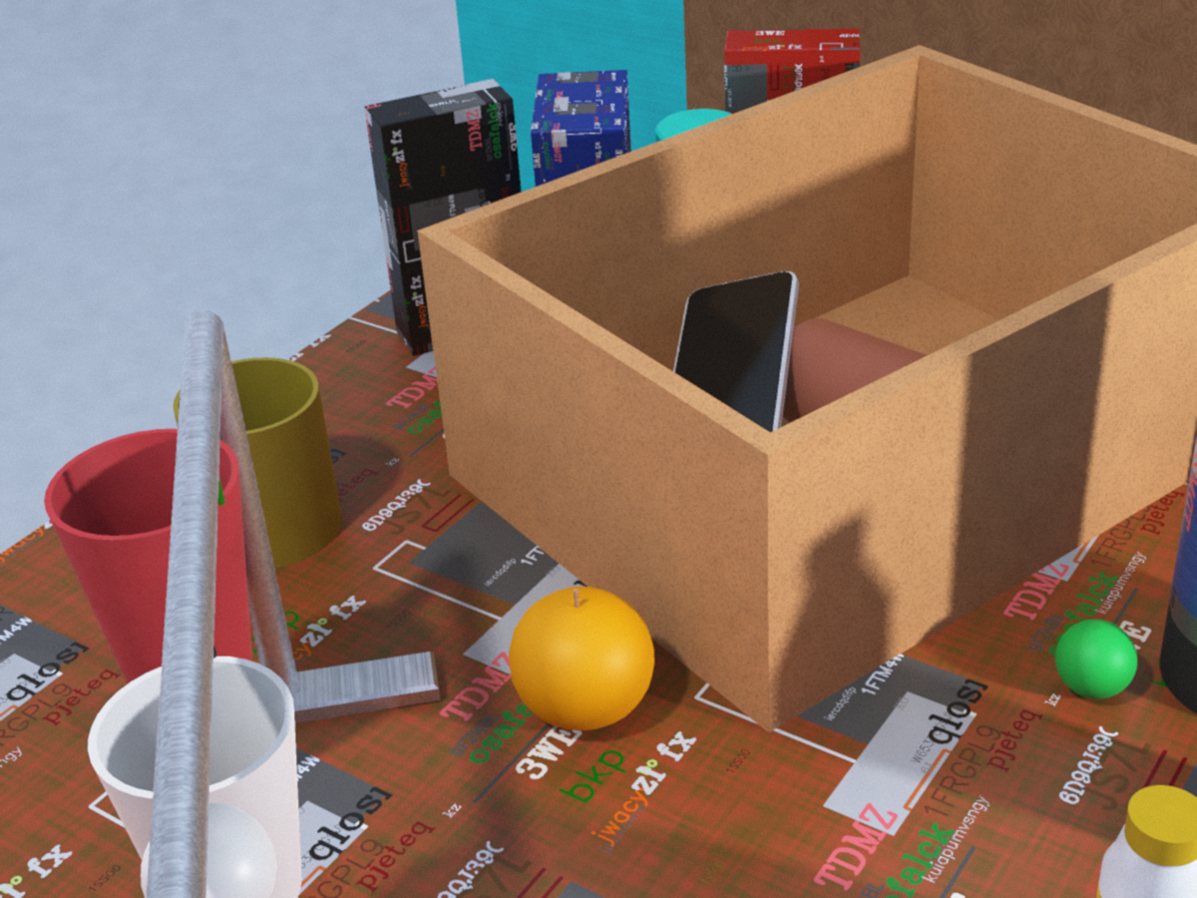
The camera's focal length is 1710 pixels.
| the ball at (1096, 659) to the phone at (741, 344) straight line | 0.30 metres |
| less depth (the ball at (1096, 659) vs the phone at (741, 344)) | the ball |
| depth of the spot at pixel (614, 230) | 1.04 metres |
| the spot at pixel (692, 542)/the spot at pixel (112, 389) farther from lens | the spot at pixel (112, 389) |
